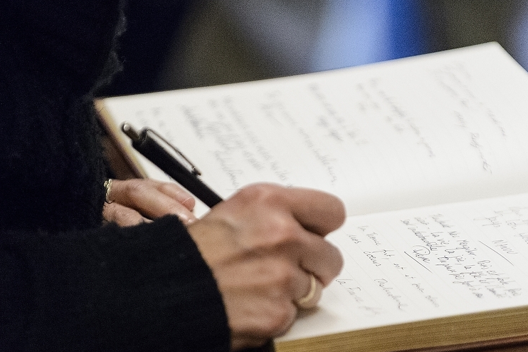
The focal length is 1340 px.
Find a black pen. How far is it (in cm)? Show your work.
Pixel: (171, 162)
Endpoints: (123, 122), (218, 203)
Span in pixels = sqrt((218 - 123)**2 + (203 - 122)**2) = 125 px
Actual span ~ 6.7 cm
Distance from the camera = focal length * actual span / span in pixels = 1340 * 6.7 / 125 = 71.8 cm
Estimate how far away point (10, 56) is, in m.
0.613
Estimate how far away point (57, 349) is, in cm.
57.2
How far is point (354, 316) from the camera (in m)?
0.597
